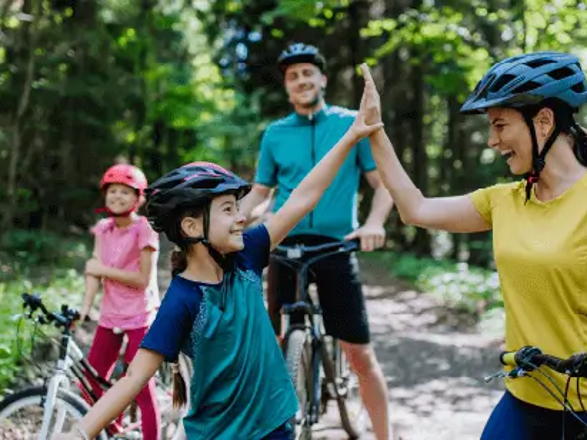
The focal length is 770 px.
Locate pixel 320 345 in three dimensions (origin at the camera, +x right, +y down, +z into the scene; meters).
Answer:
(0.17, 0.76, 4.66)

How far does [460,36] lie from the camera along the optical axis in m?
12.6

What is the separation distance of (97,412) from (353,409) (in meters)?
3.36

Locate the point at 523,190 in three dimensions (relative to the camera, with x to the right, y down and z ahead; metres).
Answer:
(0.84, -0.11, 2.77)

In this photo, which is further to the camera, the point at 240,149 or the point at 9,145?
the point at 240,149

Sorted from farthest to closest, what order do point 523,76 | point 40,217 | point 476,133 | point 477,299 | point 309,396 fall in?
point 476,133
point 40,217
point 477,299
point 309,396
point 523,76

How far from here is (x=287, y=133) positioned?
469 centimetres

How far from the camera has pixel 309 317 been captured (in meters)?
4.62

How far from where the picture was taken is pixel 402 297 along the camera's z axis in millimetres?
14411

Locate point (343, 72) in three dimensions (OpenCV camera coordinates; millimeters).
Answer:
(1531, -4521, 23425)

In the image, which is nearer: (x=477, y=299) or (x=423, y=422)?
(x=423, y=422)

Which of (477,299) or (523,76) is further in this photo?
(477,299)

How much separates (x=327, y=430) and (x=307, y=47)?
114 inches

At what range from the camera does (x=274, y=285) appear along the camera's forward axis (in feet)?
15.5

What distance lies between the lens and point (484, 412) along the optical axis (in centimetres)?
685

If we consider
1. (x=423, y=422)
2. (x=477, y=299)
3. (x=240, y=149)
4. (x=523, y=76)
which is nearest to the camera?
(x=523, y=76)

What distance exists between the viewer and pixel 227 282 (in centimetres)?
288

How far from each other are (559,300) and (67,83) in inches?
619

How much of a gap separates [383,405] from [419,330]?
660 cm

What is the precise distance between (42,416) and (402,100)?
2049cm

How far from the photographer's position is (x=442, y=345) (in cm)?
1001

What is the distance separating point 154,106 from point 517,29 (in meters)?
17.7

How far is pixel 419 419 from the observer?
21.7 ft
